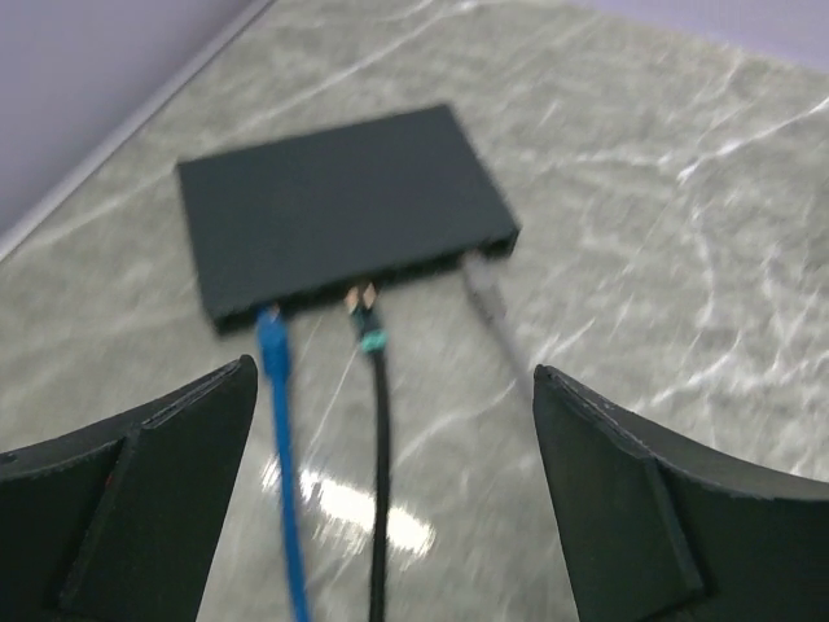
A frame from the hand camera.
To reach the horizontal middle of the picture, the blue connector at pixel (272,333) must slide right.
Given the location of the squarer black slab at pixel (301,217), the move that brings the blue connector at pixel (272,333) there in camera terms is 7 millimetres to the right, 57 millimetres up and 25 millimetres forward.
